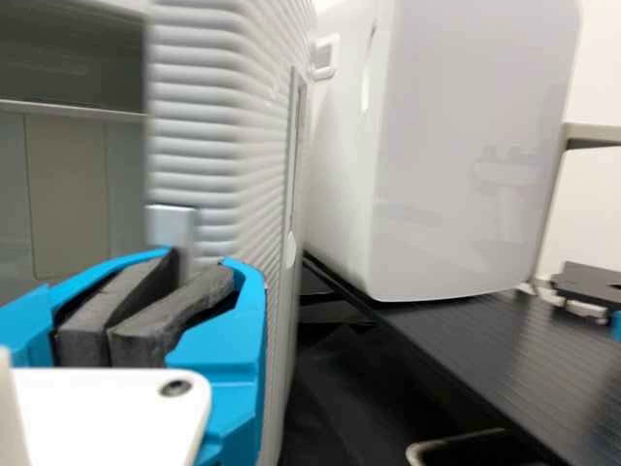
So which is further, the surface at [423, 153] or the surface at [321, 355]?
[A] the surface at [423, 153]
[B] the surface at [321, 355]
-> B
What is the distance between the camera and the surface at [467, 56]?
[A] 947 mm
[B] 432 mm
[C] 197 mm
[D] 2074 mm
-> B
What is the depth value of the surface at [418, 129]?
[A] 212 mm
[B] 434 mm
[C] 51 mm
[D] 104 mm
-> B
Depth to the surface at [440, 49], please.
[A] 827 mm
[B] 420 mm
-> B
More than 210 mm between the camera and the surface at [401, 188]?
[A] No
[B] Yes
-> B
